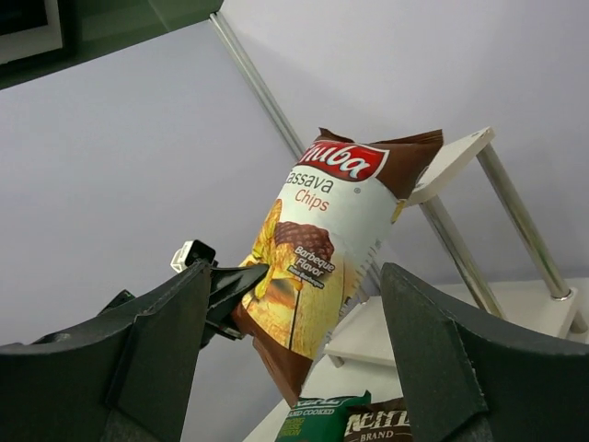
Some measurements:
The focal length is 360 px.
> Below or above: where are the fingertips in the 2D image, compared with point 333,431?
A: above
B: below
A
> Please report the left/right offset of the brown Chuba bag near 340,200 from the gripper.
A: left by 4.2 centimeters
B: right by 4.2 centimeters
B
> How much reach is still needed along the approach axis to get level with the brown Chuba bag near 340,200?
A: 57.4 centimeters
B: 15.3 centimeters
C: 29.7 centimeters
B
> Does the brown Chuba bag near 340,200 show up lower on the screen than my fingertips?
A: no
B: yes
A
